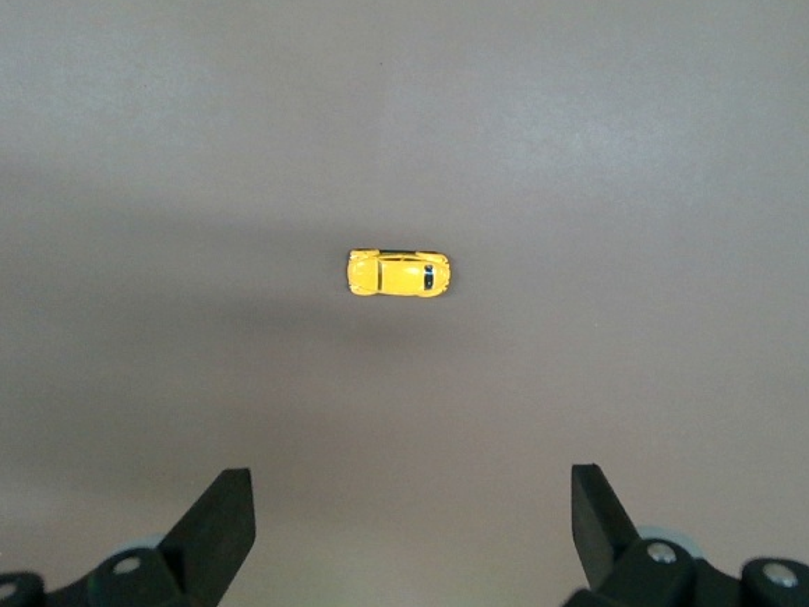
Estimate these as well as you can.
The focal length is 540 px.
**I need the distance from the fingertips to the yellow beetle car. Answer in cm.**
38.0cm

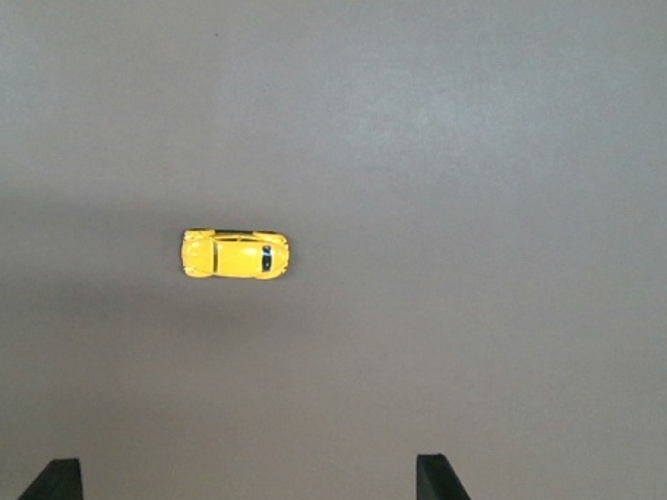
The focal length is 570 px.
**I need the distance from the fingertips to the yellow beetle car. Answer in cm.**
38.0cm

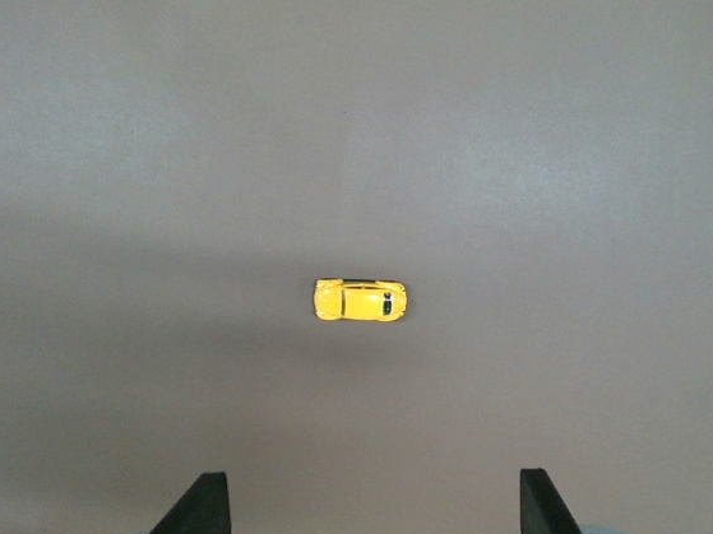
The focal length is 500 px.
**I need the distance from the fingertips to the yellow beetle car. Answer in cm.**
38.7cm

